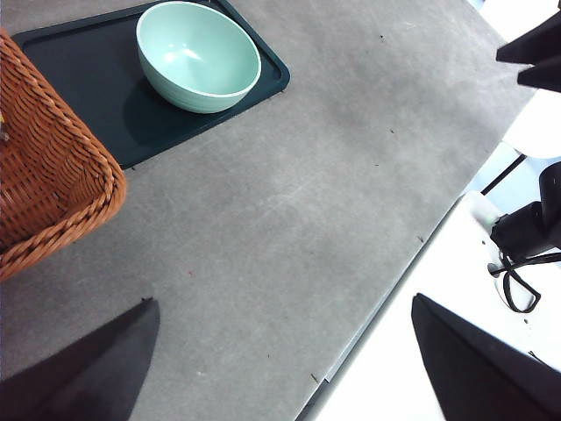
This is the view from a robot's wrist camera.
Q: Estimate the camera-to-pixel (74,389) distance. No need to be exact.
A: 8cm
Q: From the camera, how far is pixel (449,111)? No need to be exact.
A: 64cm
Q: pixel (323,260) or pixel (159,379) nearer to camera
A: Pixel (159,379)
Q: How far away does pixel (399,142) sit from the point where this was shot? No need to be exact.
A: 55cm
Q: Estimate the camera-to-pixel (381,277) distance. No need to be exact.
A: 43cm
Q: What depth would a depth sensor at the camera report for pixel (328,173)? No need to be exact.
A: 47cm
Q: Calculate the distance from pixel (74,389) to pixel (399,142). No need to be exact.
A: 52cm
